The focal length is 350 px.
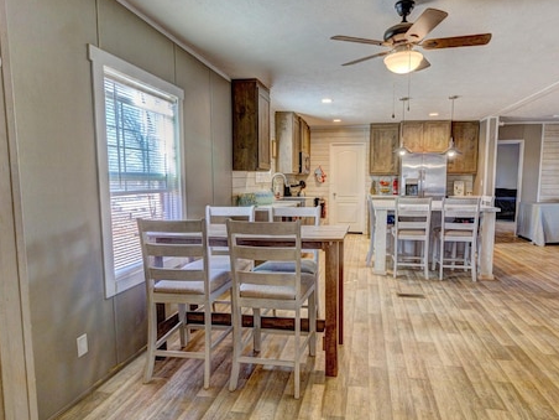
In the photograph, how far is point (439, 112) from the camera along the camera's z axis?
6.09 metres

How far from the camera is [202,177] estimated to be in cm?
362

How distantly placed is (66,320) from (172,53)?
218 cm

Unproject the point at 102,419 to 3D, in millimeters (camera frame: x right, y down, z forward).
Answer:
(-926, 1103, 1910)

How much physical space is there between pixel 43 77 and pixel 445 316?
342 centimetres

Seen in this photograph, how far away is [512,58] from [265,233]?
124 inches

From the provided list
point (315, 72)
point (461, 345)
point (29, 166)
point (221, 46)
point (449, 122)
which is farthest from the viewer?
point (449, 122)

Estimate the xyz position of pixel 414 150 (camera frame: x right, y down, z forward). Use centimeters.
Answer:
(276, -120, 699)

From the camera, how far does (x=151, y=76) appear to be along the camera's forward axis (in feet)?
8.87

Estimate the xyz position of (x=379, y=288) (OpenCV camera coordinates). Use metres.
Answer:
(1.18, 0.91, 4.04)

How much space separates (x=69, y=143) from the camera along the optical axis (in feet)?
6.68

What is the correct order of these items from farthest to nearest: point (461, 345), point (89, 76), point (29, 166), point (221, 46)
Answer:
point (221, 46) > point (461, 345) > point (89, 76) > point (29, 166)

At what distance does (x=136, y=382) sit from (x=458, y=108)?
5881mm

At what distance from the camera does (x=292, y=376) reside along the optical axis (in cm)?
227

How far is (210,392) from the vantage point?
6.95 ft

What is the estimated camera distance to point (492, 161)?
645 cm

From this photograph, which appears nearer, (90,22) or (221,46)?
(90,22)

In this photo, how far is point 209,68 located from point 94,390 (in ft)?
9.78

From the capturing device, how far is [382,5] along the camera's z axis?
2395mm

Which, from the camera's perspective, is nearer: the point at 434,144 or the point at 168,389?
the point at 168,389

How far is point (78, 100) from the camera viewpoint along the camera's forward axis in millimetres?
2093

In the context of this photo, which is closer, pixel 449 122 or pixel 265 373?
pixel 265 373

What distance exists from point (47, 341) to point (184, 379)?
809 millimetres
